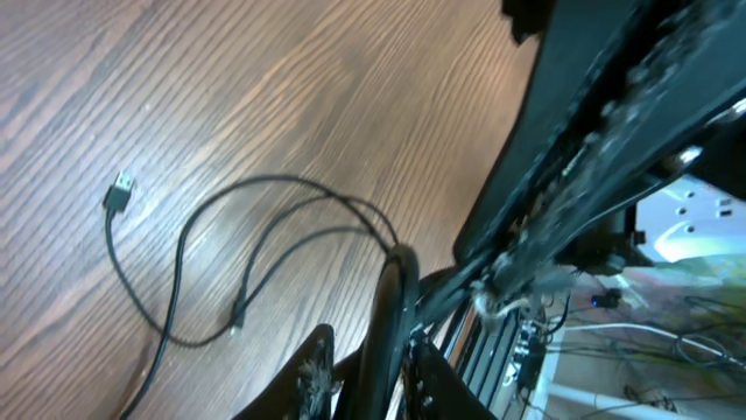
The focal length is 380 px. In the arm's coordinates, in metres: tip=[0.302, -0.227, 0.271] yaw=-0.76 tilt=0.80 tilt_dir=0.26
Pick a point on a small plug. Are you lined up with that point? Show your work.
Small plug: at (120, 191)
Going straight down, the gripper lands at: (223, 302)
Offset right in the picture ≈ -0.090 m
Offset up in the picture ≈ 0.090 m
Picture right, in the arm's axes = (cos(yaw), sin(yaw)) = (cos(-0.76), sin(-0.76)) = (0.725, -0.689)
Picture up, in the arm's axes = (-sin(yaw), cos(yaw)) = (0.689, 0.725)
Move = offset right · picture right + offset up · picture up = -0.090 · (0.725, -0.689) + 0.090 · (0.689, 0.725) = (-0.003, 0.127) m
Goal = tip + move = (0.302, -0.227) + (-0.003, 0.127) = (0.299, -0.100) m
Distance to move = √((-0.003)² + 0.127²) = 0.127 m
Lined up (within 0.02 m)? 0.127 ≥ 0.02, so no
